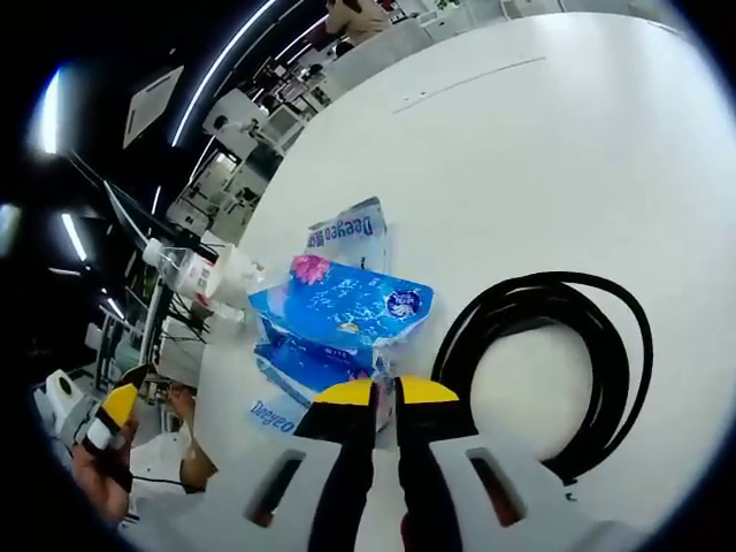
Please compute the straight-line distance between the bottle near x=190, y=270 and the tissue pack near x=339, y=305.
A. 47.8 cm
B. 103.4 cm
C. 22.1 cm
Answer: C. 22.1 cm
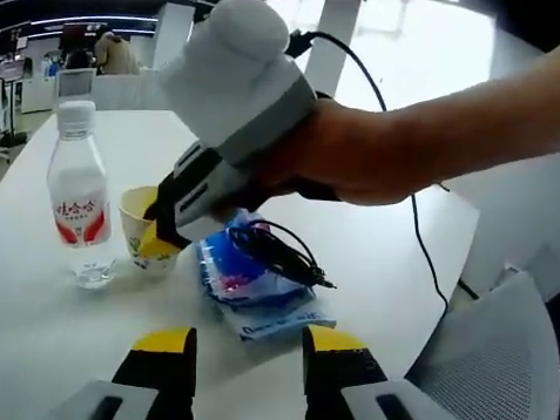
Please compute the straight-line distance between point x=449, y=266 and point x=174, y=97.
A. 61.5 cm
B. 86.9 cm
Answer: A. 61.5 cm
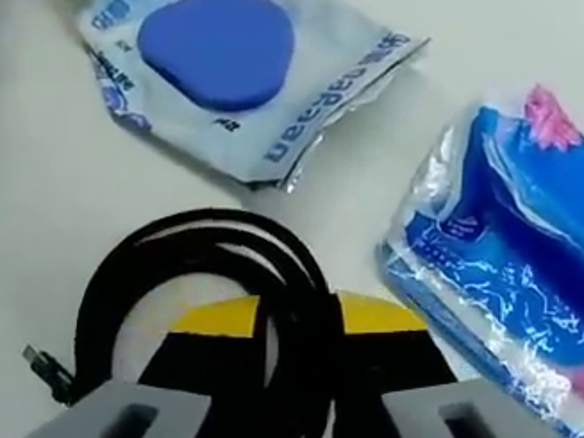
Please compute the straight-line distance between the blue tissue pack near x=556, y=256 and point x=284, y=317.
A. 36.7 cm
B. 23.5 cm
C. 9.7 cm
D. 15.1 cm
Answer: C. 9.7 cm
